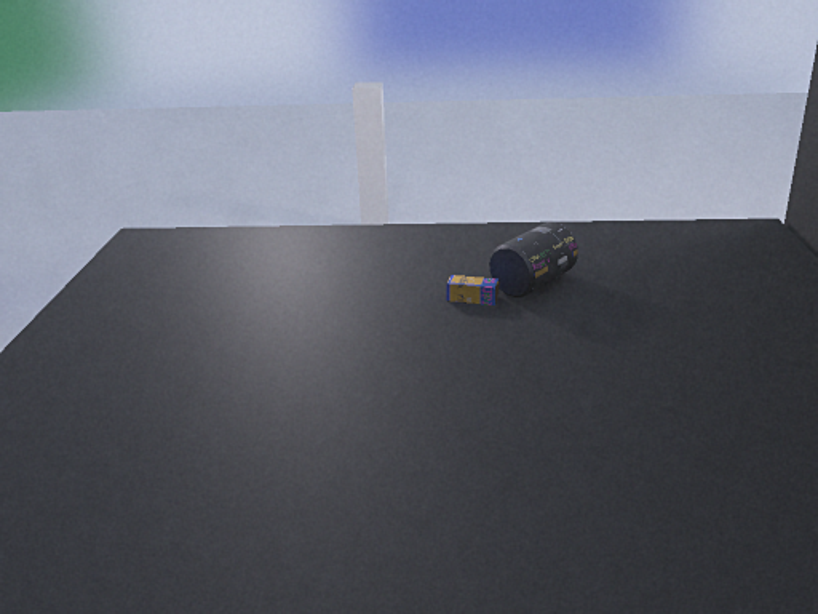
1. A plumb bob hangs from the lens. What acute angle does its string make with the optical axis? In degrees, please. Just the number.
63
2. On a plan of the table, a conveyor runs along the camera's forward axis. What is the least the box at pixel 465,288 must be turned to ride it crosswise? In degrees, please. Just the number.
16
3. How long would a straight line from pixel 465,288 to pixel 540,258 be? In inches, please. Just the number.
4
